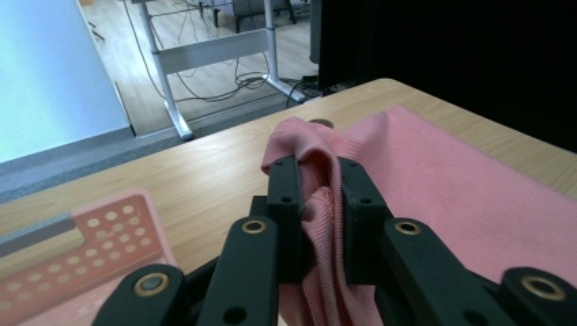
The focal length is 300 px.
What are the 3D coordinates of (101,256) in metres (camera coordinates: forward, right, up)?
(0.284, -0.181, -0.090)

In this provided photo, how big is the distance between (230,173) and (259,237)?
36.4cm

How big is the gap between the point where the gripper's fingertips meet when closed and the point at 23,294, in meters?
0.303

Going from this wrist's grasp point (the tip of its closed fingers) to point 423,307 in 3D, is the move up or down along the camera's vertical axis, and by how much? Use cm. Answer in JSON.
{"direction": "down", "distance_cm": 1.8}

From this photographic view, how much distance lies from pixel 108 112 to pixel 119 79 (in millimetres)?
1028

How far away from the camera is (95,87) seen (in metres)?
1.481

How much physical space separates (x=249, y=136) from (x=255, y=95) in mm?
1645

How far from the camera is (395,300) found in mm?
68

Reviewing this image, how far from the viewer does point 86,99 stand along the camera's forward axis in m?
1.486

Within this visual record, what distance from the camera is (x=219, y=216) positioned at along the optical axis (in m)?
0.359

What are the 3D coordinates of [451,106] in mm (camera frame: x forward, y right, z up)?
(550, 304, 106)

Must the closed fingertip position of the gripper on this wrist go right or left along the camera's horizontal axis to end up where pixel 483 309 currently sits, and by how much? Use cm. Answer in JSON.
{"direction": "right", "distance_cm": 2.2}

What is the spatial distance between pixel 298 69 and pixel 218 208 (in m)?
2.221

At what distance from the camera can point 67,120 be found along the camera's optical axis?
148.5cm

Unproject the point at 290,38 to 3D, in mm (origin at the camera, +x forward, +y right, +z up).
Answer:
(3114, 22, 1318)

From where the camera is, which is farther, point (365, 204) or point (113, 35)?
point (113, 35)

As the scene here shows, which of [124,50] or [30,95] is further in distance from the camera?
[124,50]

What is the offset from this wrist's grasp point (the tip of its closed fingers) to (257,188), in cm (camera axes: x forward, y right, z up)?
(28.2, -5.0, -2.6)

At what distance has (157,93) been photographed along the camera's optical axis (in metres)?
2.169

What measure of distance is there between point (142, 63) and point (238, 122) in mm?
1547

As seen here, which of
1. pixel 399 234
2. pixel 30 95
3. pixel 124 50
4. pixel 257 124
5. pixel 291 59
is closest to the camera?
pixel 399 234

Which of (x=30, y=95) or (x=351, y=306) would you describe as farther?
(x=30, y=95)

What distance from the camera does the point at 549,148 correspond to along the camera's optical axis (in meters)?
0.436

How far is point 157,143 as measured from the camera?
1.683 metres

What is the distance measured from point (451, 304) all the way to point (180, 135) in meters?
1.744

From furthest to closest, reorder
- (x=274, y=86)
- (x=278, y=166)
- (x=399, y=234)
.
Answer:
(x=274, y=86) → (x=278, y=166) → (x=399, y=234)

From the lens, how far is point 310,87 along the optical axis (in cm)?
203.8
